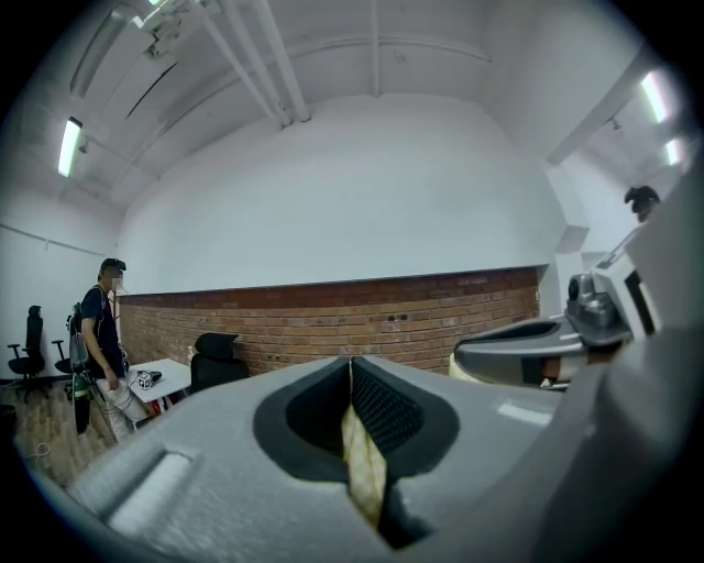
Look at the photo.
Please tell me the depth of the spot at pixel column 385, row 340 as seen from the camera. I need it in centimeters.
around 92.1cm
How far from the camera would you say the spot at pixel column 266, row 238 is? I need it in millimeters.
around 945mm
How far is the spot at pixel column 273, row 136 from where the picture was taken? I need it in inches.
around 42.0in
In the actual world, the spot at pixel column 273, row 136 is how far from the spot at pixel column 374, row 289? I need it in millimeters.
around 1494mm
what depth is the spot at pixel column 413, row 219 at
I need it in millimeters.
around 862mm
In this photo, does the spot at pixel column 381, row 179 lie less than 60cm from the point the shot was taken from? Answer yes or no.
no
